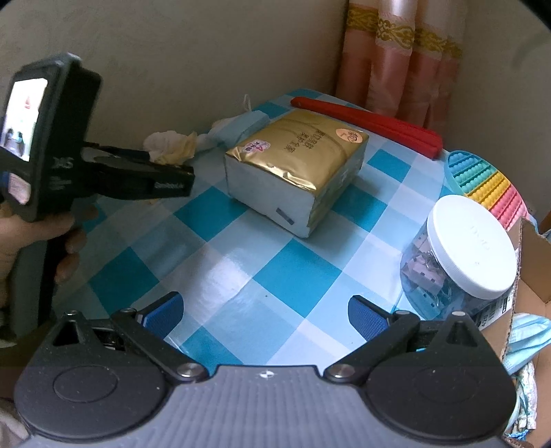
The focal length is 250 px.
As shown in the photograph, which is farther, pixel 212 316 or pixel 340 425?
pixel 212 316

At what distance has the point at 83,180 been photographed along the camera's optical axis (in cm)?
11.9

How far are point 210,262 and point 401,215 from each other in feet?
0.692

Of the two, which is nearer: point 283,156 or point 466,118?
point 283,156

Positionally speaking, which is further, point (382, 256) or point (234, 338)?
point (382, 256)

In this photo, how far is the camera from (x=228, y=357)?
170 mm

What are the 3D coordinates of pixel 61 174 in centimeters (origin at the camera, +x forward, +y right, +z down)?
(10.0, -10.8, -3.3)

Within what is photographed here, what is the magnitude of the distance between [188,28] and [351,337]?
0.376 m

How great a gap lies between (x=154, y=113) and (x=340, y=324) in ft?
1.034

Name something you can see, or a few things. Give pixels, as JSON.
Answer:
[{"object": "clear jar", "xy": [455, 262]}, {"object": "cardboard box", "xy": [527, 276]}, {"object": "blue mask", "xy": [527, 338]}]

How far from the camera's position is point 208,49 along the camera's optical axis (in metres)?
0.273

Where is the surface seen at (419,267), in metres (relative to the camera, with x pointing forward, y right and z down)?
(0.186, 0.127, 0.026)

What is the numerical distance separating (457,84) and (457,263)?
101.6 centimetres

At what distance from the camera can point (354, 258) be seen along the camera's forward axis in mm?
226

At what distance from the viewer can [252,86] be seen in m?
0.381

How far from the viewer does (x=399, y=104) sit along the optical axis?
453 millimetres

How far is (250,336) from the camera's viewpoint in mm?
181

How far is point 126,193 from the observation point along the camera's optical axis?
0.468ft
